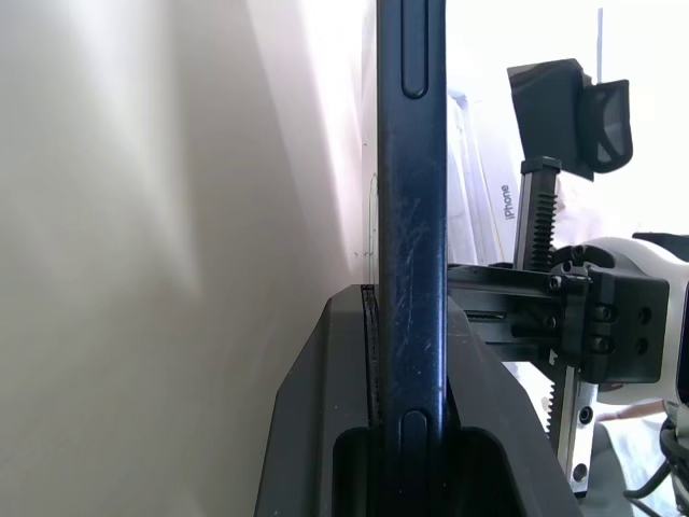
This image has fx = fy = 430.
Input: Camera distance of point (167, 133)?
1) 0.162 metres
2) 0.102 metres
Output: 2
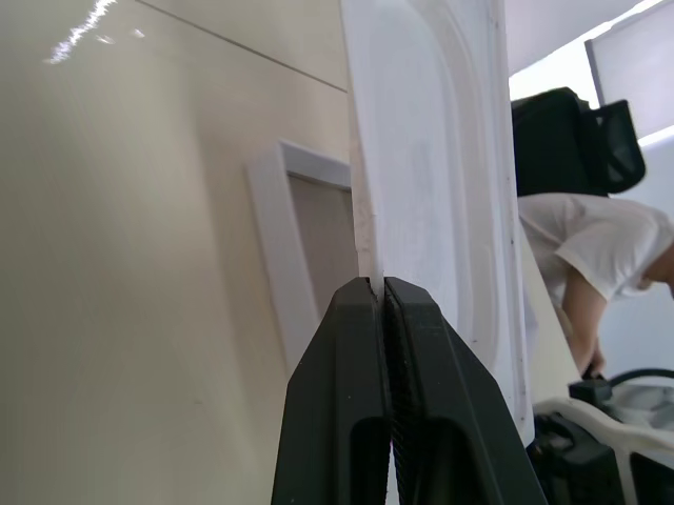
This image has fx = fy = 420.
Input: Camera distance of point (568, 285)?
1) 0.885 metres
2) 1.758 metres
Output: 1
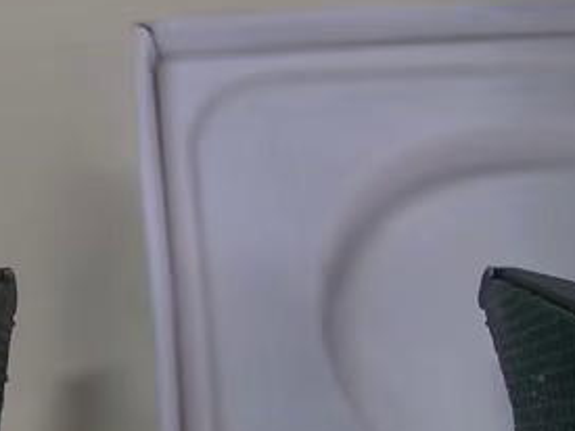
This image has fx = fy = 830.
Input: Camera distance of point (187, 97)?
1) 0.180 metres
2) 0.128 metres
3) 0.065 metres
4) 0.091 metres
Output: 2
